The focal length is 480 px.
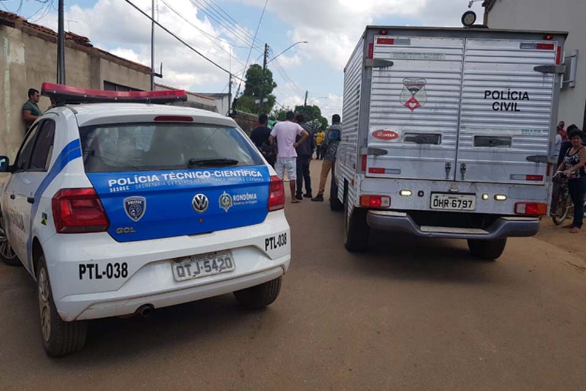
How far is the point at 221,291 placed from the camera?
341 cm

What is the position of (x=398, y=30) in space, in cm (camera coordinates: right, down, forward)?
(109, -170, 500)

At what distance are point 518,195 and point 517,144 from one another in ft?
1.75

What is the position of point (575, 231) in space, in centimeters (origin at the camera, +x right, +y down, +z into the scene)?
(471, 60, 806)

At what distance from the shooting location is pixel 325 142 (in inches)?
437

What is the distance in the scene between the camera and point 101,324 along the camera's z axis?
12.5 feet

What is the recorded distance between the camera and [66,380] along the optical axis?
9.80 feet

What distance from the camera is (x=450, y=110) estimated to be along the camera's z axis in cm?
508

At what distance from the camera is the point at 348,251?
6.26 meters

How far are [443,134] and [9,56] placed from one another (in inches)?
416

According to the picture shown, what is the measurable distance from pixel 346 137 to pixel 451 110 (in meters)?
2.25

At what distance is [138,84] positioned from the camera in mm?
18453

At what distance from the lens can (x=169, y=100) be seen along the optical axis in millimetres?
5773

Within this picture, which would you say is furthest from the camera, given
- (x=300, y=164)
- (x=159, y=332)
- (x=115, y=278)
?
(x=300, y=164)

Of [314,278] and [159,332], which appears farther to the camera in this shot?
[314,278]

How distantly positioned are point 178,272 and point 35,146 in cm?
195

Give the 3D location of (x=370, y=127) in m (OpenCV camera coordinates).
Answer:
(0.82, -0.72, 5.14)

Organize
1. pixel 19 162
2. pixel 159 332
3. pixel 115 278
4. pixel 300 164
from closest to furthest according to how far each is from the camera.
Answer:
pixel 115 278
pixel 159 332
pixel 19 162
pixel 300 164

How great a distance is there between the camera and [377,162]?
5.14m

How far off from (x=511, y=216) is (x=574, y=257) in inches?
83.9

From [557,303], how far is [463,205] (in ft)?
4.14

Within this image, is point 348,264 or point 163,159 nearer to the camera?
point 163,159

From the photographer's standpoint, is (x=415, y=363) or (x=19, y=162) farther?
(x=19, y=162)
